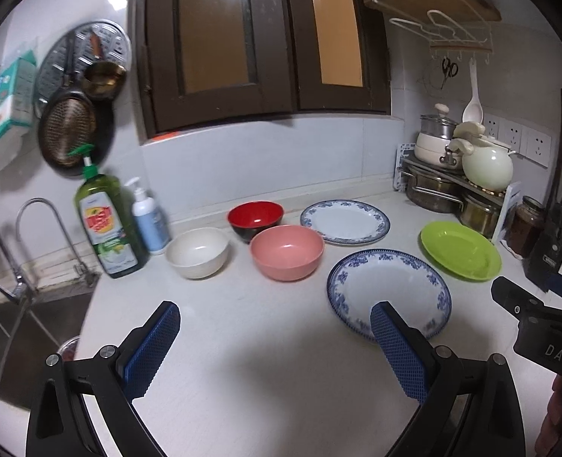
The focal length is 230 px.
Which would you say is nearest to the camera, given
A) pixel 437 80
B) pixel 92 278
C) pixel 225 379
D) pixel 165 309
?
pixel 165 309

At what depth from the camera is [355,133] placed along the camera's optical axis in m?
0.583

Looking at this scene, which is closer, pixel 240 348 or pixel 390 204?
pixel 240 348

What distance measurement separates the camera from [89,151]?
317mm

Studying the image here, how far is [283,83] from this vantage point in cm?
42.9

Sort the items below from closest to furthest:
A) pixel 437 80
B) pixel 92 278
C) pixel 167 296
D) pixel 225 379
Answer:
pixel 225 379 → pixel 167 296 → pixel 92 278 → pixel 437 80

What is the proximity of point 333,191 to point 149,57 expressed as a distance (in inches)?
23.85

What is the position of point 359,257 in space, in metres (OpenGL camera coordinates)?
(0.145, -0.052, -0.409)

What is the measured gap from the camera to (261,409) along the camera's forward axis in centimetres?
19.9

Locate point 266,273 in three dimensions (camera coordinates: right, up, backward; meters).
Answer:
(-0.023, -0.072, -0.367)

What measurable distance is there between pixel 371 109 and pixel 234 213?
54.4 cm

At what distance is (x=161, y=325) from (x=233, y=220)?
1.362 ft

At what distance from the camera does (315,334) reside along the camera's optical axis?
28.8 cm

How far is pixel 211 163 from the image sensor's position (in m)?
0.499

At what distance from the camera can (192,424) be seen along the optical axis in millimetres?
176

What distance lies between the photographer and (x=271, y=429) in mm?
177

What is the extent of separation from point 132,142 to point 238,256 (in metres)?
0.347

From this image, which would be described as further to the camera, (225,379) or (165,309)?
(225,379)

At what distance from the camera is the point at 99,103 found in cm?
30.9

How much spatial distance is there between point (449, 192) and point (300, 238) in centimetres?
46.2

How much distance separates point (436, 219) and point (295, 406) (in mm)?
577

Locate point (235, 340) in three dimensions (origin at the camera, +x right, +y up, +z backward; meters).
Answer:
(-0.063, -0.153, -0.288)
